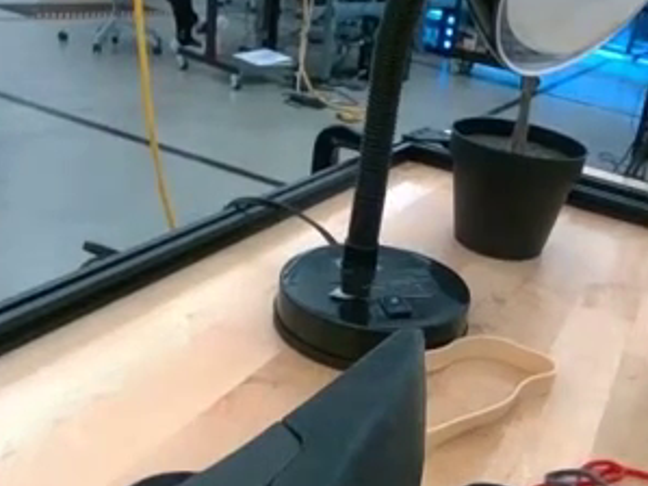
The point at x=332, y=417 closer than 40mm to the lens? Return a boolean.

False

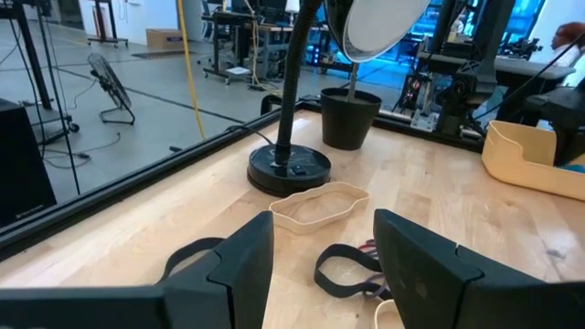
The point at x=239, y=207 closer than 200mm to the lens? Return a boolean.

False

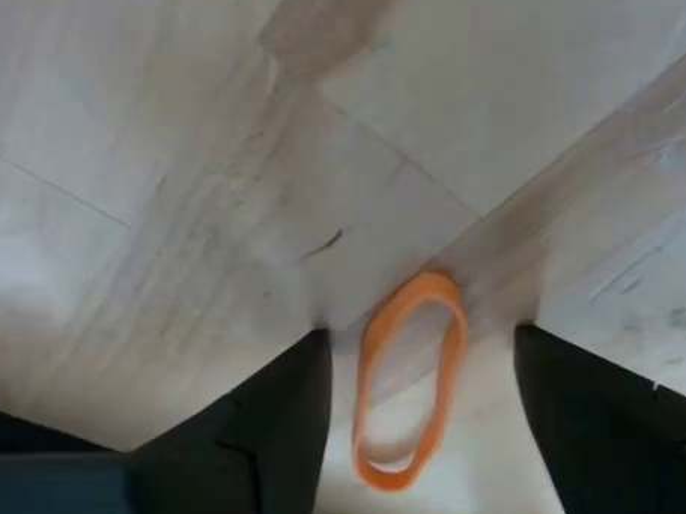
The point at x=366, y=181 closer than 200mm to the lens? Return a boolean.

True

